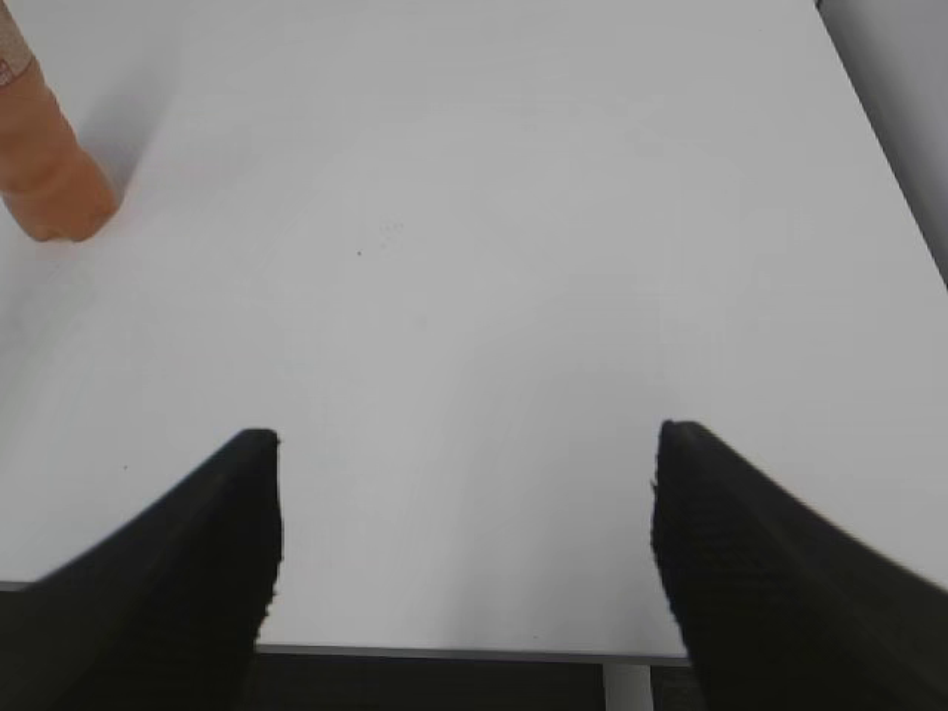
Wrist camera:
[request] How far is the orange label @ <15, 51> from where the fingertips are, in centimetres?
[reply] 39.7 centimetres
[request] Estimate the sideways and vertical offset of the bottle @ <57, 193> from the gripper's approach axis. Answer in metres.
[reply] 0.243 metres left, then 0.035 metres down
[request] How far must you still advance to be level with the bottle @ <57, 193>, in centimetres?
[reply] 34.4 centimetres
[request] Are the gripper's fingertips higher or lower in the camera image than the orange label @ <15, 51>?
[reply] lower
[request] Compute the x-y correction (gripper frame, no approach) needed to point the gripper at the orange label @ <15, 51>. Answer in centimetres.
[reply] 23.3 centimetres left, then 4.7 centimetres up
